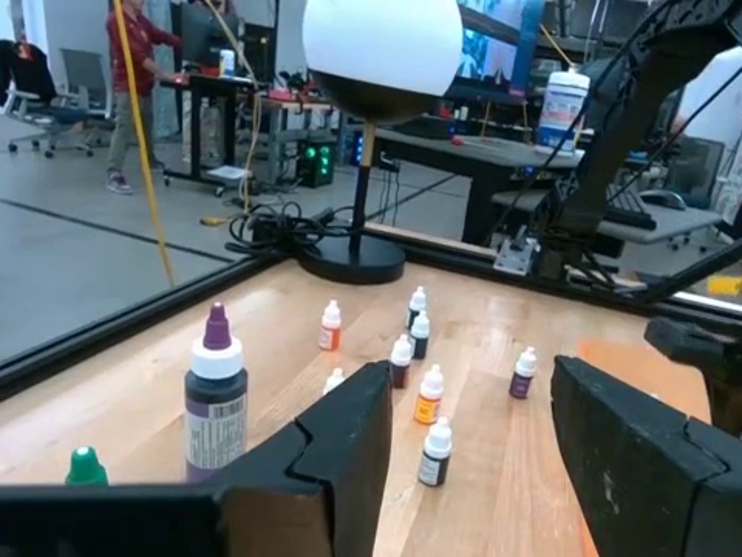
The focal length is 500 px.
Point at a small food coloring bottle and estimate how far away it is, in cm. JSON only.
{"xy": [436, 457], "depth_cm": 33.3}
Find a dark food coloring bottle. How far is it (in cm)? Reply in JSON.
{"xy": [422, 324], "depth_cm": 49.5}
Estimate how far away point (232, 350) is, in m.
0.283
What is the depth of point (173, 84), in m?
3.885
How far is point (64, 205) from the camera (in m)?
3.573
